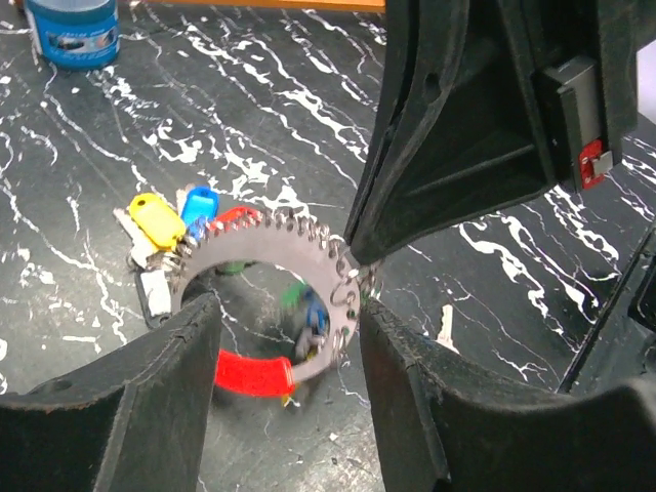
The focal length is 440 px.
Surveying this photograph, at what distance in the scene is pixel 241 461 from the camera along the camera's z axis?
0.240 m

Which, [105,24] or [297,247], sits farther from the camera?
[105,24]

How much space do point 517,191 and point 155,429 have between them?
0.149 metres

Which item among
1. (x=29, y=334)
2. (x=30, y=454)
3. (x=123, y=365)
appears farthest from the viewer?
(x=29, y=334)

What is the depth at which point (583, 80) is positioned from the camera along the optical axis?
0.132 m

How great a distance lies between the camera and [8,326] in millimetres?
233

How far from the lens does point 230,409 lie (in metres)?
0.252

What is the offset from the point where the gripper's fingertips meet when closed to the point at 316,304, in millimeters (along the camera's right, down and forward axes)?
(7, 9, 67)

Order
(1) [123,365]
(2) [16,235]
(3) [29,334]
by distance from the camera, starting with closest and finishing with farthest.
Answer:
(1) [123,365], (3) [29,334], (2) [16,235]

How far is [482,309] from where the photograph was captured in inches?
13.78

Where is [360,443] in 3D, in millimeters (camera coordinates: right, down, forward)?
(19, 119, 266)

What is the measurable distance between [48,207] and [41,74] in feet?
0.417

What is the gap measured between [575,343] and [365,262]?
25.9cm

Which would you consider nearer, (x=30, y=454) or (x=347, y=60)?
(x=30, y=454)

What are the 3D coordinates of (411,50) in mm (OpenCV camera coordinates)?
(27, -63, 146)

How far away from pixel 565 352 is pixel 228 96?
34.4 cm

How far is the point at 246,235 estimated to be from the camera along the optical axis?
0.712ft

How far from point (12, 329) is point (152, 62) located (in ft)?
0.814

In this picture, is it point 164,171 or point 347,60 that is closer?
point 164,171

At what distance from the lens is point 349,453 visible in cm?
26.1

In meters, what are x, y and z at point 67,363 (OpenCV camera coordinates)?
(-0.145, 0.065, 0.234)

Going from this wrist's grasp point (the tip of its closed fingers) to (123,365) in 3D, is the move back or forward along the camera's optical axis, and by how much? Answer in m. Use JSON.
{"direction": "back", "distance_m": 0.067}

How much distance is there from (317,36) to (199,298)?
16.06 inches

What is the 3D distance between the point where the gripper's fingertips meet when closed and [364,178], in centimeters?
6.1

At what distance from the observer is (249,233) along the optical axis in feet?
0.710

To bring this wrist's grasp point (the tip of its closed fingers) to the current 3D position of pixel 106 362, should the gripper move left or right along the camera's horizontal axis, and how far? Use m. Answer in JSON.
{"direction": "left", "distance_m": 0.031}

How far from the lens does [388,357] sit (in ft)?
0.332
